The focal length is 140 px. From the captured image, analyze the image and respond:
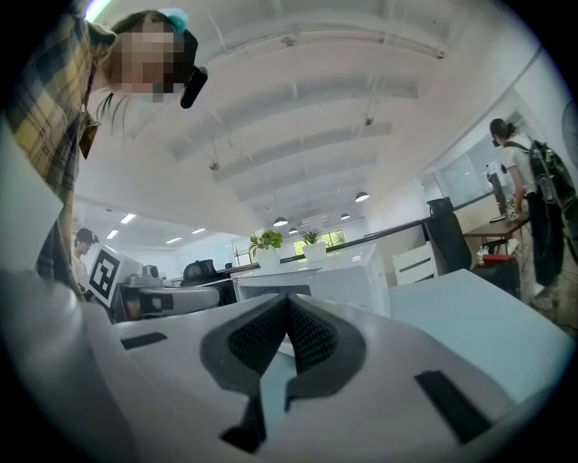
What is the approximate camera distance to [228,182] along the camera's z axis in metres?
3.98

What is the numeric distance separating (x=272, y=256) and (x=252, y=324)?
0.37m

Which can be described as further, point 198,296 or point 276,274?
point 276,274

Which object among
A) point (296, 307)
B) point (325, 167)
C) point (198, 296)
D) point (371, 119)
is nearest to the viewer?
point (296, 307)

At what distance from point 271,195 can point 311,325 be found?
5.13m

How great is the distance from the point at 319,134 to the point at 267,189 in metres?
2.49

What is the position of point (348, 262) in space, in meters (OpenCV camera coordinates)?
(0.101, 0.061, 0.223)

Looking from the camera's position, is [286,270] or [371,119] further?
[371,119]

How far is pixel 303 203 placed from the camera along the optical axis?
18.691 feet

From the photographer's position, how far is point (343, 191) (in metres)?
5.25

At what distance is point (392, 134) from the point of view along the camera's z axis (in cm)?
288.0

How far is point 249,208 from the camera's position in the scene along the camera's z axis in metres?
5.48

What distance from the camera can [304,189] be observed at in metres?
4.98

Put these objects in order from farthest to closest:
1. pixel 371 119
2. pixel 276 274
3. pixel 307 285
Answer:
pixel 371 119 → pixel 276 274 → pixel 307 285

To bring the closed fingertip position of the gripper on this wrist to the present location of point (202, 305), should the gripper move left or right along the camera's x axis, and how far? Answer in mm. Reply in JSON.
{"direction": "left", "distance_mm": 101}

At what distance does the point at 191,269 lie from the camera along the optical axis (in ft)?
3.58

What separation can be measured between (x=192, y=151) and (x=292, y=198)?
12.138 ft

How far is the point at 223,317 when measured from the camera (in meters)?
0.06

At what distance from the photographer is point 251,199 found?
16.469 feet

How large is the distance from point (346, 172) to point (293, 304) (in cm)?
516.9

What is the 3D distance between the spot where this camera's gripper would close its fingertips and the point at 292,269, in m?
0.22

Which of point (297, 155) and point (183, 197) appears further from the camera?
point (297, 155)

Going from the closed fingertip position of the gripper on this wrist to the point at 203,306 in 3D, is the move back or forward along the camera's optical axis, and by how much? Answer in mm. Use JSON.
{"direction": "forward", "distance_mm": 32}

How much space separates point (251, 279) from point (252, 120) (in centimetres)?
302.4

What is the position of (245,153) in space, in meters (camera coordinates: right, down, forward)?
(-1.128, -1.864, 3.078)

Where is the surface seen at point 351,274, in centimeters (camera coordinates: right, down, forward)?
(9.0, 6.8, 18.3)

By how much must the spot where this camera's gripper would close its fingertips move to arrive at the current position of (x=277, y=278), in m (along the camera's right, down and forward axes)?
(-0.023, 0.069, 0.205)
